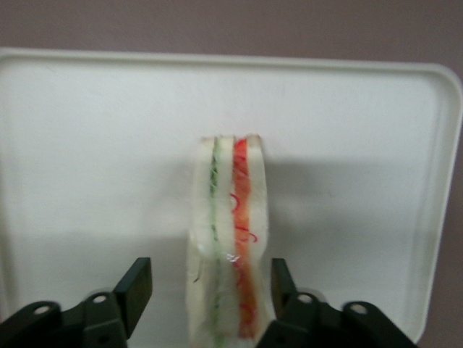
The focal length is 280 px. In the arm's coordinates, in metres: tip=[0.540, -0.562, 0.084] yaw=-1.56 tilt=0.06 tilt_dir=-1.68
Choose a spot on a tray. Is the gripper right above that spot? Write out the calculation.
Tray: pixel (87, 145)
Spot straight below the gripper: (212, 257)
Offset right in the image ~ -0.098 m
Offset up in the image ~ 0.068 m
Image right, in the arm's axes = (cos(yaw), sin(yaw)) = (cos(-1.56), sin(-1.56)) = (0.011, -1.000)
Image up, in the arm's axes = (-sin(yaw), cos(yaw)) = (1.000, 0.011)
Move = offset right * image right + offset up * image up = -0.098 * (0.011, -1.000) + 0.068 * (1.000, 0.011) = (0.067, 0.099) m
Goal = tip + move = (0.540, -0.562) + (0.067, 0.099) = (0.607, -0.463) m
Distance to move = sqrt(0.067**2 + 0.099**2) = 0.120 m
Lined up (within 0.02 m)? 0.120 >= 0.02, so no
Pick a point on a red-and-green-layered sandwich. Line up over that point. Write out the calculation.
Red-and-green-layered sandwich: pixel (230, 246)
Spot straight below the gripper: (212, 257)
Offset right in the image ~ 0.011 m
Offset up in the image ~ 0.006 m
Image right, in the arm's axes = (cos(yaw), sin(yaw)) = (cos(-1.56), sin(-1.56)) = (0.011, -1.000)
Image up, in the arm's axes = (-sin(yaw), cos(yaw)) = (1.000, 0.011)
Move = offset right * image right + offset up * image up = 0.011 * (0.011, -1.000) + 0.006 * (1.000, 0.011) = (0.006, -0.011) m
Goal = tip + move = (0.540, -0.562) + (0.006, -0.011) = (0.546, -0.573) m
Distance to move = sqrt(0.006**2 + (-0.011)**2) = 0.013 m
Lined up already (within 0.02 m)? 0.013 < 0.02, so yes
